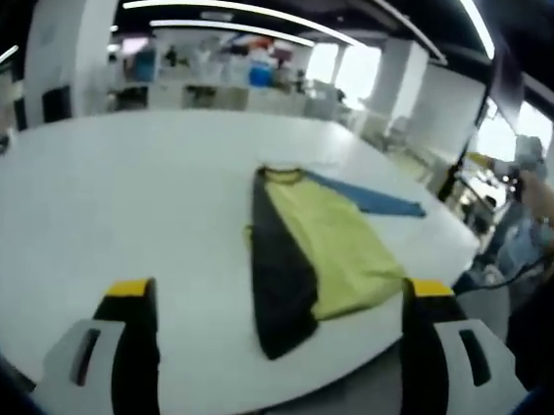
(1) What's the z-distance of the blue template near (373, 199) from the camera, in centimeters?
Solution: 58.9 centimeters.
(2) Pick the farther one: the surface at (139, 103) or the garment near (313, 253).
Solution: The surface at (139, 103).
